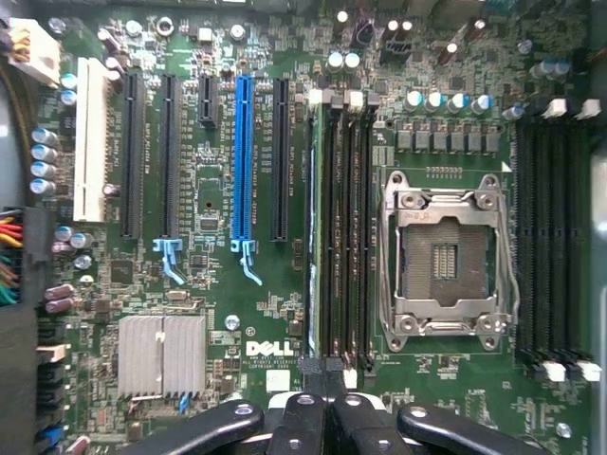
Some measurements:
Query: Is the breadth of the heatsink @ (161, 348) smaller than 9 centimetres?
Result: yes
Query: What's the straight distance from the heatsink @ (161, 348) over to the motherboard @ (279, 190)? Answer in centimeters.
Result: 10.9
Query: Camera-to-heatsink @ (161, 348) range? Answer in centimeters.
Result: 20.3
